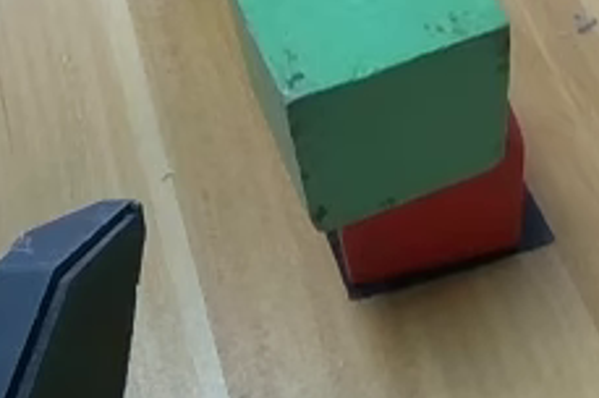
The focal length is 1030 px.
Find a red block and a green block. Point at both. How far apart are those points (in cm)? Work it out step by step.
Red block: at (461, 223), depth ≈ 22.5 cm
Green block: at (375, 35), depth ≈ 17.5 cm
Offset across the image ≈ 3.9 cm
Depth offset = 22.5 - 17.5 = 5.0 cm
Total distance = √(offset across the image² + depth offset²) = √(3.9² + 5.0²) = 6.3 cm
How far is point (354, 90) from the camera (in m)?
0.173
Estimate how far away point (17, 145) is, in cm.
26.6
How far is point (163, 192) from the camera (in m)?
0.254
